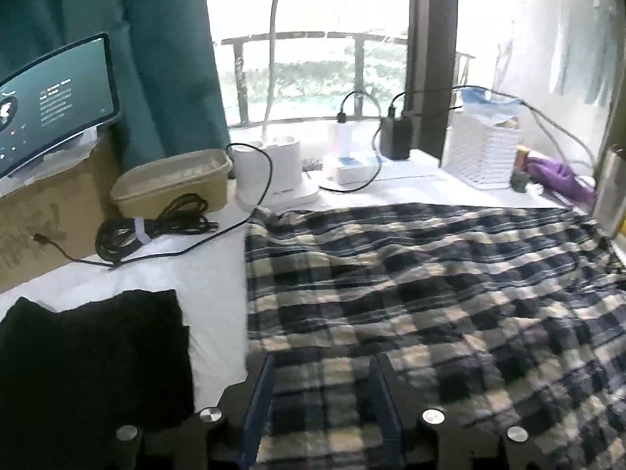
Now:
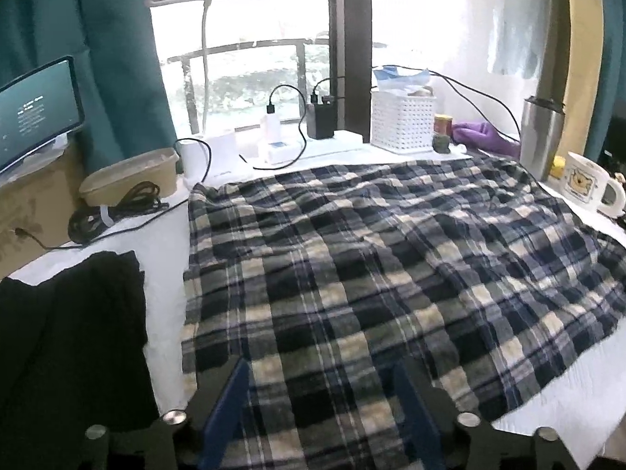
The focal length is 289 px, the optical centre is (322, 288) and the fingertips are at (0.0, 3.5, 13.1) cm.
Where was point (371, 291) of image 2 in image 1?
[471, 419]
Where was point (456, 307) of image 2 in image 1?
[546, 442]
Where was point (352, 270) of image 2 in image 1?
[453, 388]
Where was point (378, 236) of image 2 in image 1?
[480, 334]
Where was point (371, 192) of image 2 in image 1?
[462, 253]
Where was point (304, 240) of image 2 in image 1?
[390, 316]
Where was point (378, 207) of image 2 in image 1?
[470, 277]
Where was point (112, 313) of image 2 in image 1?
[151, 371]
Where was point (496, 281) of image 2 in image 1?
[582, 405]
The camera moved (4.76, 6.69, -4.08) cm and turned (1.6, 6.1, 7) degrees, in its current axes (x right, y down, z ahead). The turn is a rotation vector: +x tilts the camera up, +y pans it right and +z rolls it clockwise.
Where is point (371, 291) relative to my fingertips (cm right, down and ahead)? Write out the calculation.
In image 1: (471, 419)
Lens distortion: too large to triangulate
Estimated depth: about 18.4 cm
Right of the camera = (x - centre x) * depth / focal length = (371 - 322) * 18.4 / 289 = 3.1 cm
Down from the camera = (y - centre y) * depth / focal length = (291 - 288) * 18.4 / 289 = 0.2 cm
From the fingertips = (right, down, depth) - fingertips = (3.1, 0.2, 18.4) - (0.0, 3.5, 13.1) = (3.1, -3.3, 5.3) cm
Between the fingers? no
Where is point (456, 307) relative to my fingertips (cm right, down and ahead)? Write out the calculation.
In image 1: (546, 442)
Lens distortion: too large to triangulate
Estimated depth: about 16.6 cm
Right of the camera: about 8.3 cm
Down from the camera: about 1.1 cm
From the fingertips = (right, down, depth) - fingertips = (8.3, 1.1, 16.6) - (0.0, 3.5, 13.1) = (8.3, -2.4, 3.5) cm
Between the fingers? no
